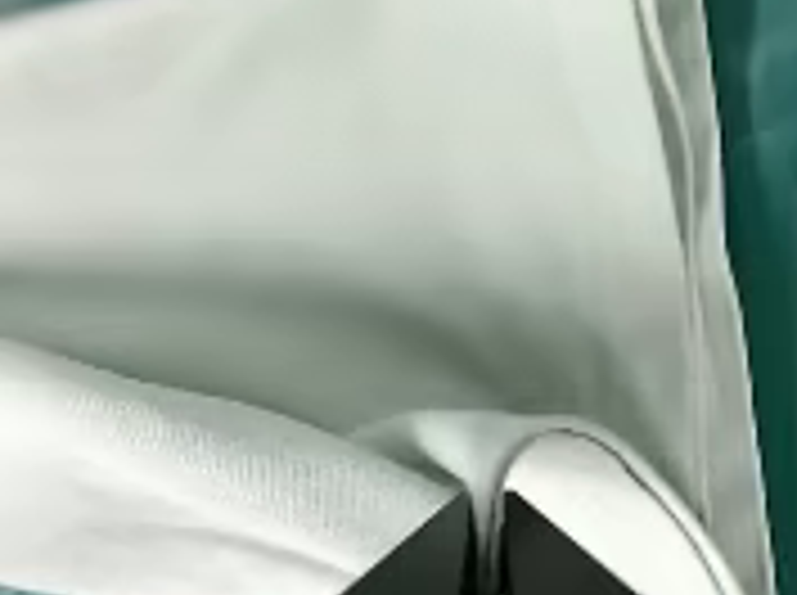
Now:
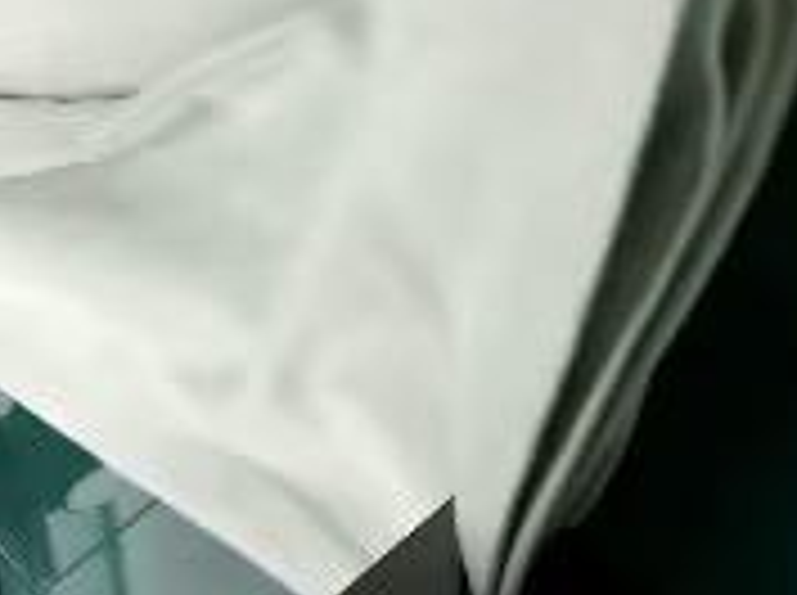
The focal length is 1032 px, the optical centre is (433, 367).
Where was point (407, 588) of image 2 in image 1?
on the gripper
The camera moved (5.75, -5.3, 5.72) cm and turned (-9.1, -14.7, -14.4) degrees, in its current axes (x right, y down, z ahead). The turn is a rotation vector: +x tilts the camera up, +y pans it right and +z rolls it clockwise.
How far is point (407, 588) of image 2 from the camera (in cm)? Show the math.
In image 1: it moves with the camera, so can't triangulate
Depth by eye ~ 12.8 cm
